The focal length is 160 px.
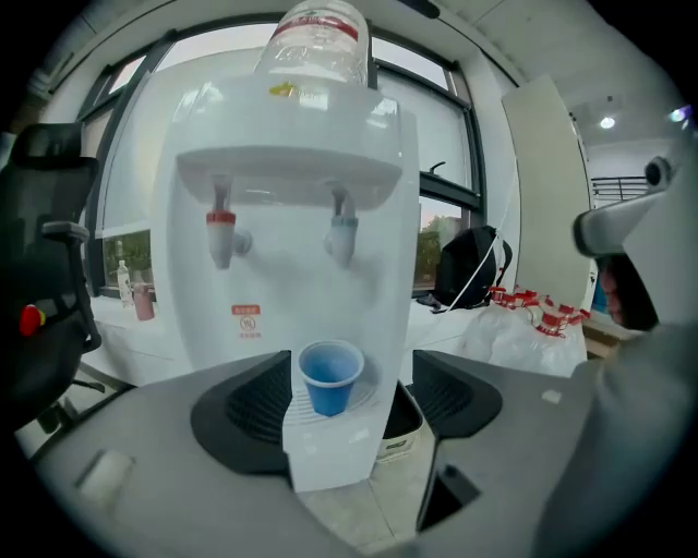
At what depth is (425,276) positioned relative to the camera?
1.021 m

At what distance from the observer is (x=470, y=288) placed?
634 millimetres

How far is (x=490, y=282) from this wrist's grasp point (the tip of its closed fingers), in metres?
0.777

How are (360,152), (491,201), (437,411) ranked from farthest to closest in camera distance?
(491,201)
(360,152)
(437,411)

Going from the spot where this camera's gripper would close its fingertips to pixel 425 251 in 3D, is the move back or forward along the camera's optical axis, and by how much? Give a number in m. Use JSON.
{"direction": "forward", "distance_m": 0.884}

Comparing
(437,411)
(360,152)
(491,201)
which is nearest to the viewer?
(437,411)

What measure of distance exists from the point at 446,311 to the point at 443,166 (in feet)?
2.843

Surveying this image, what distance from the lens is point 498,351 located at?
1.516 feet

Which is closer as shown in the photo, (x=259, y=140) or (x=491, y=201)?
(x=259, y=140)

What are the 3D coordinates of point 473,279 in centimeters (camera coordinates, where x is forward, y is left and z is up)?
(61.8, -52.9, -1.0)

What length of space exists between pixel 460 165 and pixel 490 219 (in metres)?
0.420

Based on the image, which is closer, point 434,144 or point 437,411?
point 437,411

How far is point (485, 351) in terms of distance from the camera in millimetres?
520

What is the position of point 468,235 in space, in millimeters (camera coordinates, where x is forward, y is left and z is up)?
(679, -557, 197)

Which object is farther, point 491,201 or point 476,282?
point 491,201

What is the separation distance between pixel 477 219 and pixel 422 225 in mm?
448

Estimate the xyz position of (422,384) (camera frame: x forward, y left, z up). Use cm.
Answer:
(7.1, -3.6, -5.4)

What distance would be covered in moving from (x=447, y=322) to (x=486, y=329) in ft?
0.583

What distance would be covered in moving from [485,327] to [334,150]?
81.3cm

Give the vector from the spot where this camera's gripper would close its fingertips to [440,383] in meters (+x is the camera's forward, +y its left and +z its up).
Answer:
(-0.051, -0.030, 0.008)

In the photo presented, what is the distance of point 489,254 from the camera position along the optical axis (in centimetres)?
59.3

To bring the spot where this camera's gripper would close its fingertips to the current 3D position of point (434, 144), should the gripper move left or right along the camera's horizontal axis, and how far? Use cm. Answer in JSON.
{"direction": "right", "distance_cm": 50.1}

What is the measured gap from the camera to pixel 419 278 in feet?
3.288

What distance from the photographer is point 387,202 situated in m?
0.175

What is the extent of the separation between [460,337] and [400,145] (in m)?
0.780

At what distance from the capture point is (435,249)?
3.358 feet

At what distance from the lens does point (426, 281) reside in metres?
1.030
